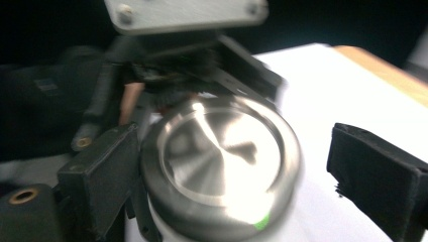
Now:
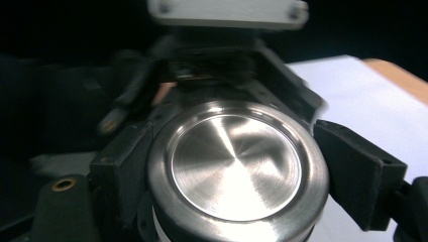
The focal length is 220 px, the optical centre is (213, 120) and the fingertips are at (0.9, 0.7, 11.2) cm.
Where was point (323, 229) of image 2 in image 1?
[294, 212]
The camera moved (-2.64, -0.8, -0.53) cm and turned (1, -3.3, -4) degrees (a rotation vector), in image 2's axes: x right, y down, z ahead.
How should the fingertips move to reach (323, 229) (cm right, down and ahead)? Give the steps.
In image 1: (294, 212)
Lens distortion: small
With the camera's turn undone = (294, 212) rotated by (-1, 3.3, 4) degrees = (302, 225)
Parallax in x = 302 − 323 = -21 px
Pixels from centre = 302 − 213 = 89 px
Depth = (focal length × move right − pixels from centre × move ahead) / parallax = (220 × (-2.64) − 89 × (-0.53)) / (-21) = (-580.8 − (-47.17)) / (-21) = -533.63 / (-21) = 25.4 cm
Right of the camera ≈ 12.8 cm
Down from the camera ≈ 12.7 cm
From the fingertips = (right, down, depth) − fingertips = (12.8, 12.7, 25.4) − (0.9, 0.7, 11.2) = (11.9, 12.0, 14.2) cm
Between the fingers? no
